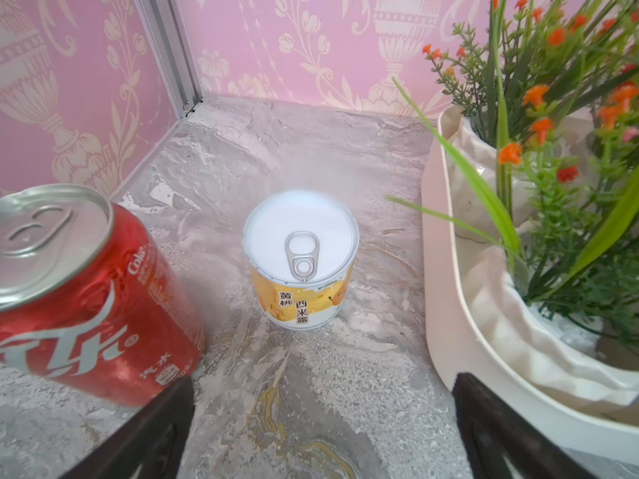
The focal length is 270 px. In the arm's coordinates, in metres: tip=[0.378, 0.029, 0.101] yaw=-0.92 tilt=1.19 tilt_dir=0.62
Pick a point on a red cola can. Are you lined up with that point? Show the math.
Red cola can: at (62, 289)
Where the gripper would land if lowered vertically: (315, 428)
Error right in the picture: about -0.088 m
Error up in the picture: about 0.020 m
Picture right, in the arm's axes = (cos(yaw), sin(yaw)) = (cos(-0.92), sin(-0.92)) = (0.606, -0.796)
Picture up, in the arm's axes = (-sin(yaw), cos(yaw)) = (0.796, 0.606)
Move = error right * picture right + error up * picture up = -0.088 * (0.606, -0.796) + 0.020 * (0.796, 0.606) = (-0.037, 0.082) m
New position = tip + move = (0.378, 0.029) + (-0.037, 0.082) = (0.341, 0.111) m
Length of the move = sqrt((-0.037)^2 + 0.082^2) = 0.090 m
Lined up (within 0.02 m)? 0.090 >= 0.02, so no
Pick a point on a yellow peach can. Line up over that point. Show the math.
Yellow peach can: at (301, 257)
Where the gripper would land if lowered vertically: (315, 428)
Error right in the picture: about -0.012 m
Error up in the picture: about 0.073 m
Picture right, in the arm's axes = (cos(yaw), sin(yaw)) = (cos(-0.92), sin(-0.92)) = (0.606, -0.796)
Picture up, in the arm's axes = (-sin(yaw), cos(yaw)) = (0.796, 0.606)
Move = error right * picture right + error up * picture up = -0.012 * (0.606, -0.796) + 0.073 * (0.796, 0.606) = (0.051, 0.054) m
New position = tip + move = (0.378, 0.029) + (0.051, 0.054) = (0.429, 0.083) m
Length of the move = sqrt(0.051^2 + 0.054^2) = 0.074 m
Lined up before the move (within 0.02 m)? 0.074 >= 0.02, so no
